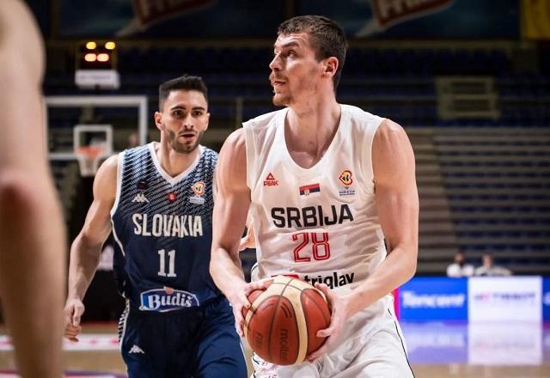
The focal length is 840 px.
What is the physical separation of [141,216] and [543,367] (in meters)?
5.39

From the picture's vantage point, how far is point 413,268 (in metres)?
3.12

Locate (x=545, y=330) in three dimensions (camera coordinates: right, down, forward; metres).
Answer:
(3.74, 1.96, 11.61)

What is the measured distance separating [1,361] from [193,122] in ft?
16.1

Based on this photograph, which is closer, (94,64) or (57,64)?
(94,64)

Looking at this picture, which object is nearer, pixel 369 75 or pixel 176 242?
pixel 176 242

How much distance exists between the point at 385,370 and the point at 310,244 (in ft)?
1.79

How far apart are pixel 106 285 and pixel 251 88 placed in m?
7.68

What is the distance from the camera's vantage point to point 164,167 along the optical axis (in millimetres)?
4379

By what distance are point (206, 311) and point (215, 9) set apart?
47.7ft

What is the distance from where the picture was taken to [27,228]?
0.88 meters

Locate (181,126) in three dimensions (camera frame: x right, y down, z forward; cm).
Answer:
(-48, -32, 430)

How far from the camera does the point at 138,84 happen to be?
17.1 meters

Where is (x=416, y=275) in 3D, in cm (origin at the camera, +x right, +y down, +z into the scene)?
(253, 154, 1500)

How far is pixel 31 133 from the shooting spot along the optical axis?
91 cm

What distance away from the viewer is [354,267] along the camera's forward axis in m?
3.18

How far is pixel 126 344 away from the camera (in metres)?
4.07

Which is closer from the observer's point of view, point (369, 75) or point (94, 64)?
point (94, 64)

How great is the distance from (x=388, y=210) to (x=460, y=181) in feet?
45.2

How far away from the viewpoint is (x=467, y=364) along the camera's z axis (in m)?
8.24

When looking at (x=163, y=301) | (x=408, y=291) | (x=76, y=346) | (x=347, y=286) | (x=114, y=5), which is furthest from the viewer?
(x=114, y=5)

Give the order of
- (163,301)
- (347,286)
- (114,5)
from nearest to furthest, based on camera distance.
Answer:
1. (347,286)
2. (163,301)
3. (114,5)

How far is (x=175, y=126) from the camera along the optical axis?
170 inches
